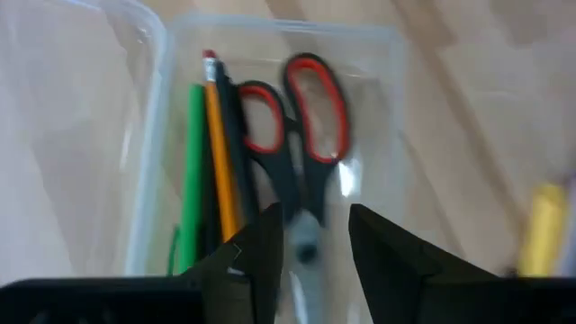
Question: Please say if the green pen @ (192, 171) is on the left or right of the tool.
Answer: Left

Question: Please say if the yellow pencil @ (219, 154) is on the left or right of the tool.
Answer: Left

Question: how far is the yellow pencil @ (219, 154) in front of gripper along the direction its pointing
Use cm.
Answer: 6.3 cm

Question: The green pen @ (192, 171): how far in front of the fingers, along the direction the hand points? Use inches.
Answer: 2.5 in

